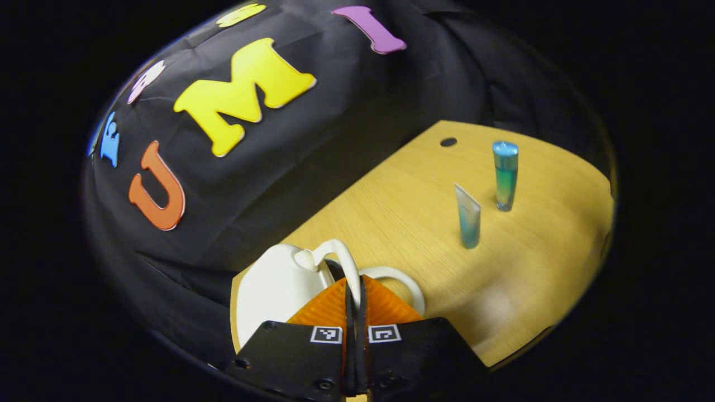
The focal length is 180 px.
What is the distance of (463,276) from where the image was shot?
0.22 m

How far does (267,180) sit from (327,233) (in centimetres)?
24.4

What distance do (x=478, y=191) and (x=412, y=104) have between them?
405 mm

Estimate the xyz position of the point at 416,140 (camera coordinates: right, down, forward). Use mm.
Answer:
(214, -260, 575)

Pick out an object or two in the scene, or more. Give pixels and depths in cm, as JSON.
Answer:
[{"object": "light wood-grain desk", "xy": [391, 212], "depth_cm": 41.0}]

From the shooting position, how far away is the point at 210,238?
1.517ft

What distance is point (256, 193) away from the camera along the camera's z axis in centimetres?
47.1

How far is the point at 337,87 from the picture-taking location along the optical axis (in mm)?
400

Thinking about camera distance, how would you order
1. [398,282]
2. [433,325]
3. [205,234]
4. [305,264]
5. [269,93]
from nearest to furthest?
[433,325] → [305,264] → [398,282] → [269,93] → [205,234]

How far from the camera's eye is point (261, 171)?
446 millimetres

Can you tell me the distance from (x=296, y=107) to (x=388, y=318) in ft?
1.70

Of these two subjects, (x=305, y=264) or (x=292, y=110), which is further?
(x=292, y=110)

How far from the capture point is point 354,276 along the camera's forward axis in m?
0.12

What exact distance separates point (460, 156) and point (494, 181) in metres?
0.15

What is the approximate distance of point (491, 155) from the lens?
358 millimetres

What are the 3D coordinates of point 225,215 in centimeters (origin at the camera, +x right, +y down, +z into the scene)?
(-41.7, 3.9, 45.9)

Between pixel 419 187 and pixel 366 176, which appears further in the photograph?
pixel 366 176

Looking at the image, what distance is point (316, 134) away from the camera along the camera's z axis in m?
0.45
